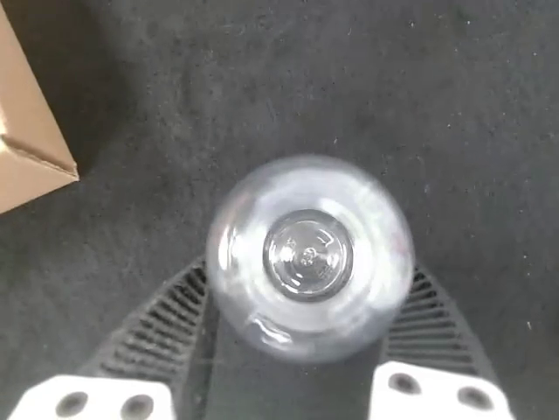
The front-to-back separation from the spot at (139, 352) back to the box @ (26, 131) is 3.3 cm.
